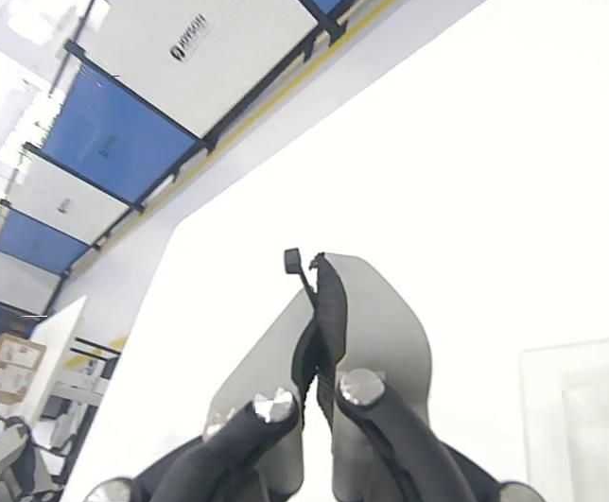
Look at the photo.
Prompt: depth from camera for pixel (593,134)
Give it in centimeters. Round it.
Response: 26 centimeters

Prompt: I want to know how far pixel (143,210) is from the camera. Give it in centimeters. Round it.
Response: 383 centimeters

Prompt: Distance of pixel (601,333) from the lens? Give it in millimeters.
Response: 198 millimeters

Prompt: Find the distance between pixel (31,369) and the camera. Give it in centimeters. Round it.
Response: 178 centimeters

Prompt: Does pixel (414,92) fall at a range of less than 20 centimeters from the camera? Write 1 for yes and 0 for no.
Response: 0

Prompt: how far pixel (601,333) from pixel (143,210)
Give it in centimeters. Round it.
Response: 395 centimeters

